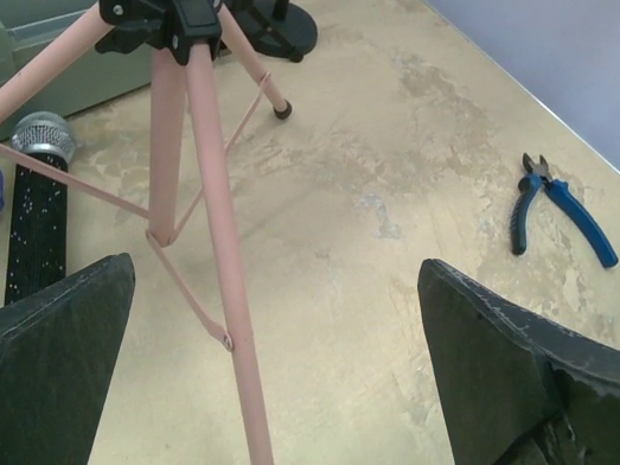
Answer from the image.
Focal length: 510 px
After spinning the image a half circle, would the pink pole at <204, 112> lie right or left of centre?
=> Right.
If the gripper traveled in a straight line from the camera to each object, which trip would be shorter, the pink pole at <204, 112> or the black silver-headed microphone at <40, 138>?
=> The pink pole.
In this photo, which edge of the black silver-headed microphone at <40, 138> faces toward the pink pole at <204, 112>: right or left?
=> Right.
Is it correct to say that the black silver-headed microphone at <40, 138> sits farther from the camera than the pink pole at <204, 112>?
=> Yes.
